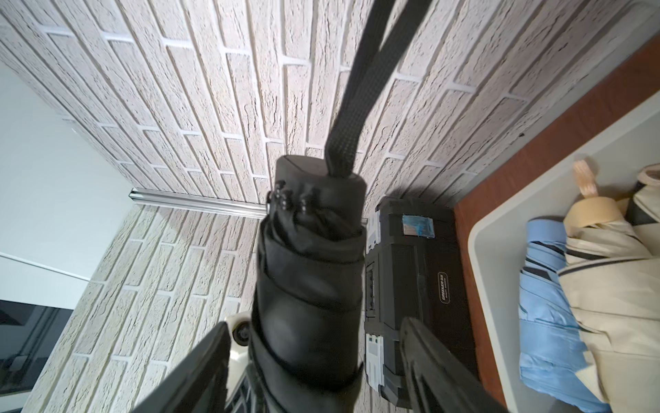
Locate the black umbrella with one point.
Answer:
(310, 271)

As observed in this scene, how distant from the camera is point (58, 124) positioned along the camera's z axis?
0.558 meters

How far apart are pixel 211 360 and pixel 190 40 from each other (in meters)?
0.432

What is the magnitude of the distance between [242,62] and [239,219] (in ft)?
1.660

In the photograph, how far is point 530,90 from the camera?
0.368 metres

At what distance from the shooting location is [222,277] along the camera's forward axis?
698 millimetres

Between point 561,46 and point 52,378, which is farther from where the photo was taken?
point 52,378

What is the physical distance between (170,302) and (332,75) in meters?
0.696

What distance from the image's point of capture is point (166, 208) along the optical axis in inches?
31.05

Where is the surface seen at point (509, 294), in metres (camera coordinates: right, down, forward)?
(0.220, 0.099, 0.265)

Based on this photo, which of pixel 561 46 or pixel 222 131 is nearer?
pixel 561 46

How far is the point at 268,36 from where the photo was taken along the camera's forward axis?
34.4 centimetres

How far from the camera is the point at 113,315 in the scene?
63.5 cm

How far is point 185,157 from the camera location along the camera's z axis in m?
0.610

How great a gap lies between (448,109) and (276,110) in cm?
32.0

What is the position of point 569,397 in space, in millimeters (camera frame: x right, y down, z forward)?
(212, 153, 195)

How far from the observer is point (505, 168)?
0.443 m

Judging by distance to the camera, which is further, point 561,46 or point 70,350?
point 70,350

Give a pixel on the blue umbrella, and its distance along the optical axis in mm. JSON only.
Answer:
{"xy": [546, 286], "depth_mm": 225}
